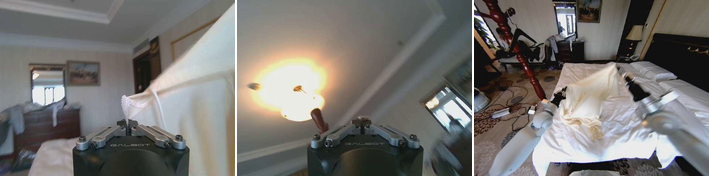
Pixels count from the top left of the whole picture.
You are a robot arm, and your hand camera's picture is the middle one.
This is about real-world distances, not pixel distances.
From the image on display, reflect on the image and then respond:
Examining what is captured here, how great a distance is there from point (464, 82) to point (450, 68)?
38.4 cm

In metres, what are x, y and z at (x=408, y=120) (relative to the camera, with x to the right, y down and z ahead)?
(1.283, 0.736, 3.366)

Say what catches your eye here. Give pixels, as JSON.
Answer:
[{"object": "ceiling lamp", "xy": [292, 93]}]

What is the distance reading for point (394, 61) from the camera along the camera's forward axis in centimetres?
256.8

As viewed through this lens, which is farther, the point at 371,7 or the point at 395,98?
the point at 395,98

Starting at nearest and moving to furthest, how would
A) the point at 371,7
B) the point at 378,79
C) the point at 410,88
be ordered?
1. the point at 371,7
2. the point at 378,79
3. the point at 410,88

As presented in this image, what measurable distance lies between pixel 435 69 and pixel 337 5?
256.3cm

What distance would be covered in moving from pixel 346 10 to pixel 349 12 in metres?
0.052

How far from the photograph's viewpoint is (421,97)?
3.202 metres

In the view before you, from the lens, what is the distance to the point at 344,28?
161.7 centimetres

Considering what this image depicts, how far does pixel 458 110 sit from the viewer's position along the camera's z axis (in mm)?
2848

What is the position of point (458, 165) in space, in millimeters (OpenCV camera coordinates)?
(1788, 1294, 2429)

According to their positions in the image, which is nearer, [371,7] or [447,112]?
[371,7]

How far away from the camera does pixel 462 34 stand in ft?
8.902

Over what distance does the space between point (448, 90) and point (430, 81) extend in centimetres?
38.6

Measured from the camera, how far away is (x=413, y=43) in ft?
7.778

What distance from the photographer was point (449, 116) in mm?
2901

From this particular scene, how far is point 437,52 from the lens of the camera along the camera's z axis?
2.953m
